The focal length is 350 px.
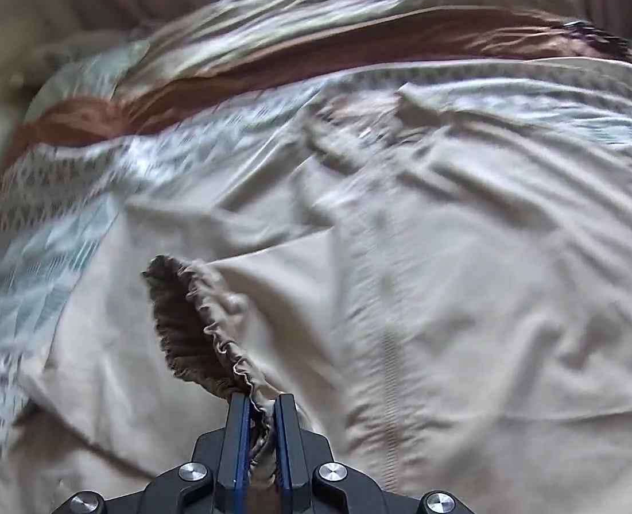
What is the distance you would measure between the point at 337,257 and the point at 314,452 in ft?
0.653

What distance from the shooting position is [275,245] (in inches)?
11.67

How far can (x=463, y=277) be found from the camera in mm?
223

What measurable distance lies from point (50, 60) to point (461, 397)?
4.021 feet

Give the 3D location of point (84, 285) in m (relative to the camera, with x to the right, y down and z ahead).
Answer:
(-0.250, 0.023, 0.335)

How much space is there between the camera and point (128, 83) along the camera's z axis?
2.368 ft

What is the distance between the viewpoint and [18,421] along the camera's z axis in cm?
21.7

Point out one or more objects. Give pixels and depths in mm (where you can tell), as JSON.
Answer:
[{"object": "gathered cuff", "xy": [197, 329]}, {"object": "blanket", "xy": [37, 271], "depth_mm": 416}, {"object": "jacket", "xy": [465, 298], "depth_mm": 210}]

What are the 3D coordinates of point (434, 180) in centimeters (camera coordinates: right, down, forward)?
(10.6, -7.1, 30.8)

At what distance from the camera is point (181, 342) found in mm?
138

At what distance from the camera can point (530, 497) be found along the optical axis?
0.388 ft

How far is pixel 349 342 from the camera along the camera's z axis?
0.686ft

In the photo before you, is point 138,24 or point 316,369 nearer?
point 316,369

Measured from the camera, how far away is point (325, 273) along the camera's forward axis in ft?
0.845

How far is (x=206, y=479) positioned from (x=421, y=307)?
0.178m

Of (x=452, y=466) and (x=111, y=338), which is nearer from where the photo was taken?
(x=452, y=466)

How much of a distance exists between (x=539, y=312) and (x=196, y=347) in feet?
0.620

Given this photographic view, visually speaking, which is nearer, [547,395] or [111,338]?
[547,395]
